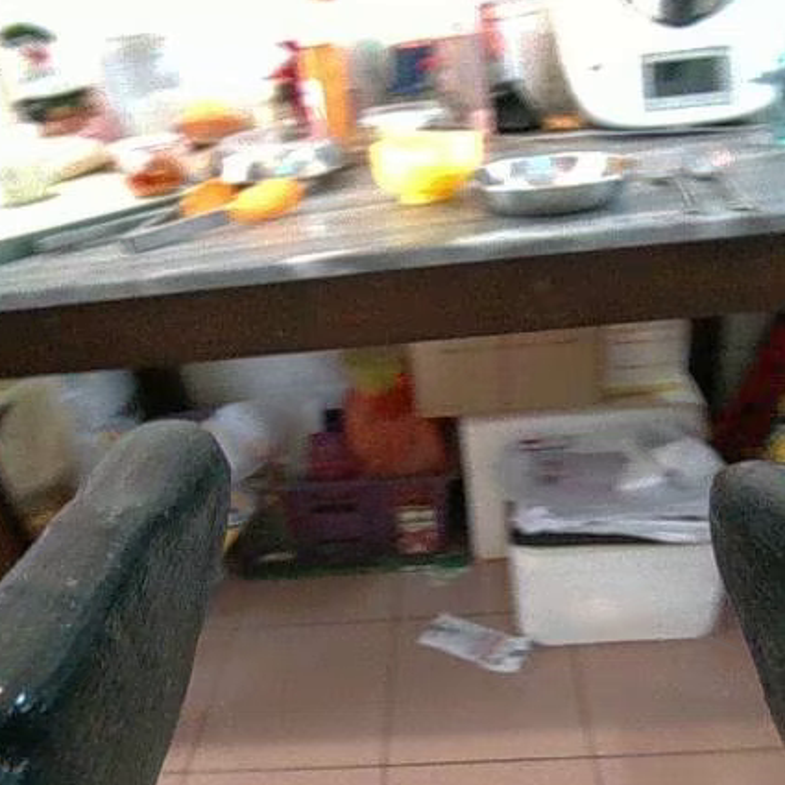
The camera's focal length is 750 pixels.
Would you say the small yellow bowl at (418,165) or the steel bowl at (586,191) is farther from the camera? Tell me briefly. The small yellow bowl, by depth.
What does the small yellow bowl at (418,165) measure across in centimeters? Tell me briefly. Something like 10.9 centimeters.
